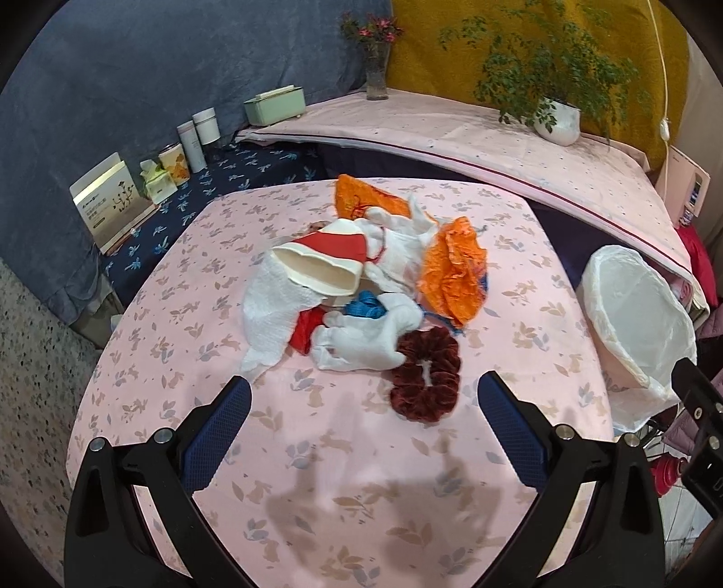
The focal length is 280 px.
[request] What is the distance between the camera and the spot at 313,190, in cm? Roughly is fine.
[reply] 50 centimetres
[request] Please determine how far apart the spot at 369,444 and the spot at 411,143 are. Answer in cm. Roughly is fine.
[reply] 57 centimetres
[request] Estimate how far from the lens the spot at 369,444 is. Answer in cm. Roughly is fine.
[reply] 21 centimetres
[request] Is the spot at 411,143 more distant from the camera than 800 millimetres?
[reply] No
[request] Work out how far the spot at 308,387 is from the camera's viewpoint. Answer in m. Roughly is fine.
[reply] 0.25 metres
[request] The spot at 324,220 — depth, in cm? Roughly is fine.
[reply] 42 centimetres
